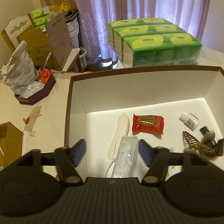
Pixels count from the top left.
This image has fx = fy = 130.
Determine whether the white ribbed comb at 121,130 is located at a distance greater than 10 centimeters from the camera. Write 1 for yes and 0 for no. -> 1
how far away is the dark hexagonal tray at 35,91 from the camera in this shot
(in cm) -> About 70.2 centimeters.
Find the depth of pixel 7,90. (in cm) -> About 84.6 centimeters.
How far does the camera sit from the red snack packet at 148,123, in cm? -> About 26.1 centimeters.
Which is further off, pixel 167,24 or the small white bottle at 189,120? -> Pixel 167,24.
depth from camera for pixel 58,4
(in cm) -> About 93.7 centimeters.
